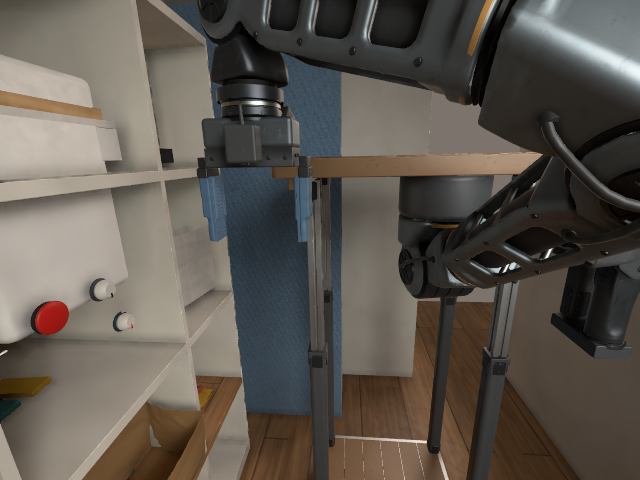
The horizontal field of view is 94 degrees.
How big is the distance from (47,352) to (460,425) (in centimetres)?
201.5

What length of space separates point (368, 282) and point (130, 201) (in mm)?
1465

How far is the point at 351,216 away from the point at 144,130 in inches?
49.72

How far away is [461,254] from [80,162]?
81.7 centimetres

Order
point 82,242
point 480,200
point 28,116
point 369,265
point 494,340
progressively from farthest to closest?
point 369,265 > point 494,340 > point 82,242 > point 28,116 > point 480,200

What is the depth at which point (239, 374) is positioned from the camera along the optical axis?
1.51 m

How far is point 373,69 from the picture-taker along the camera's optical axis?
21.2 centimetres

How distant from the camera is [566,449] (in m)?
1.54

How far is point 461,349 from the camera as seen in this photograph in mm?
2436

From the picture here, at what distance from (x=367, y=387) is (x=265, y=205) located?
4.739ft

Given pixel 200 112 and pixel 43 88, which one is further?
pixel 200 112

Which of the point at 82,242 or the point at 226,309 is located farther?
the point at 226,309

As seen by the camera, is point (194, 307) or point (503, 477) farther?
point (503, 477)

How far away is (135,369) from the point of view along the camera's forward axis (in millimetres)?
873

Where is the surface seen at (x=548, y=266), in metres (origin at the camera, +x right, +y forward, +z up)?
(0.222, 0.289, -0.026)

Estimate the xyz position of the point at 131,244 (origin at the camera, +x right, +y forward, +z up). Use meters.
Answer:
(-0.578, 0.914, -0.014)

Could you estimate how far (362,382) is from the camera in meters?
2.10

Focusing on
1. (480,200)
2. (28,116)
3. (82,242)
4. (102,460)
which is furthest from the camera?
(102,460)

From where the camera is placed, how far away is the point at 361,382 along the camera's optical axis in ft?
6.91

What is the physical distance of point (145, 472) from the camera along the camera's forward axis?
1.05m

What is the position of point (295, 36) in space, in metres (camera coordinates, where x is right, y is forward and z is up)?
(-0.019, 0.235, 0.160)

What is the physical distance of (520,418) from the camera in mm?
1790

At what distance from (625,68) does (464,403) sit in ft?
7.33
